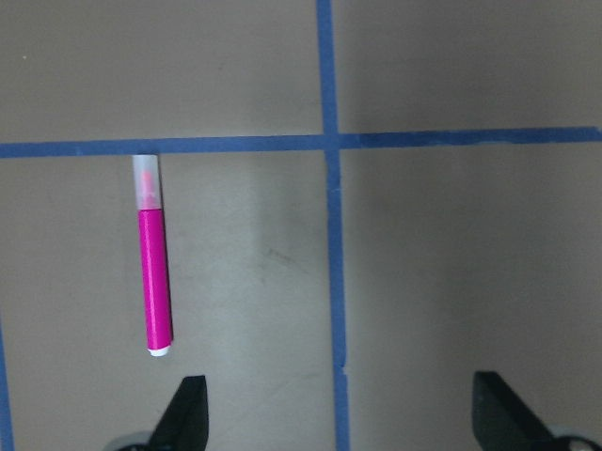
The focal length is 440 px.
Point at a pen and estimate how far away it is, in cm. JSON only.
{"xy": [153, 256], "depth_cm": 28.2}
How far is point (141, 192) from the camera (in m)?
0.281
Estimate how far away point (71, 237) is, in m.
0.287
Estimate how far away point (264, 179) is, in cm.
28.0
